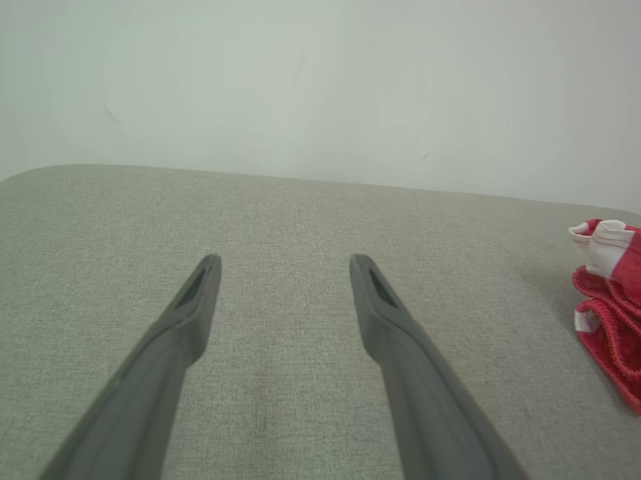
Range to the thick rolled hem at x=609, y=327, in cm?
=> 26.2 cm
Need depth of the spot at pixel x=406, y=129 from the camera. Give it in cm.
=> 60.1 cm
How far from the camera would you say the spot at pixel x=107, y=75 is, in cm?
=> 46.5 cm
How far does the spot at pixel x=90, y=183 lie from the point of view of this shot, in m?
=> 0.350 m
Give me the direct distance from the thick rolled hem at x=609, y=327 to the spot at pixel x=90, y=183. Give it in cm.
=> 50.9 cm
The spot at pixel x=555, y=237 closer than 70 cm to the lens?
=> Yes
